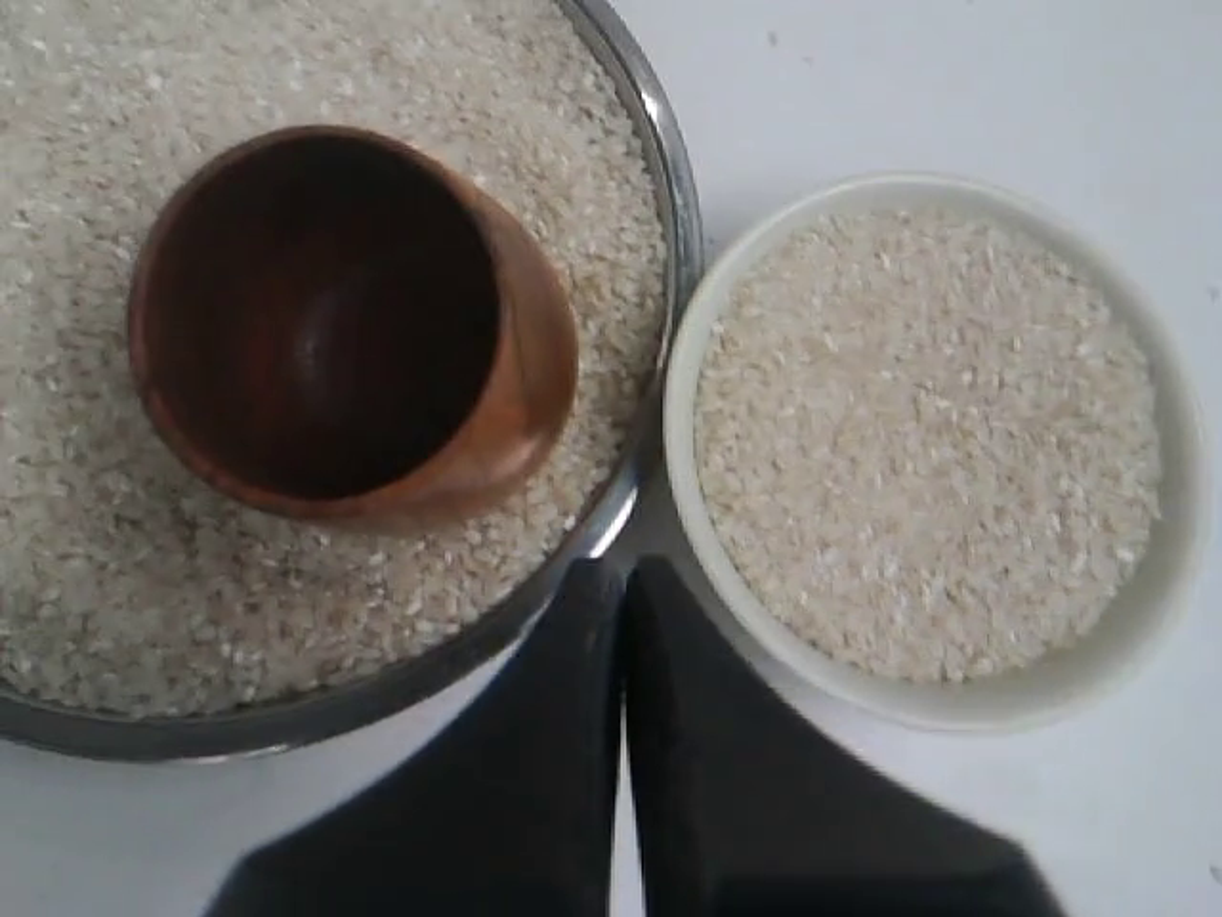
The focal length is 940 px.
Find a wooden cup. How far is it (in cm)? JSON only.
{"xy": [354, 333], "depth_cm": 22.1}
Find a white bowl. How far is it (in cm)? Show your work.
Pixel: (1033, 696)
Edge pixels: (808, 197), (1065, 712)
Size in the image = √((1065 - 808)² + (712 - 197)²) = 576 px
Physical size ≈ 12.9 cm
Distance = focal length × physical size / size in the image = 940 × 12.9 / 576 = 21.1 cm
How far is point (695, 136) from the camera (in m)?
0.285
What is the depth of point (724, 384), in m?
0.217
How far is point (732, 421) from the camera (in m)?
0.217
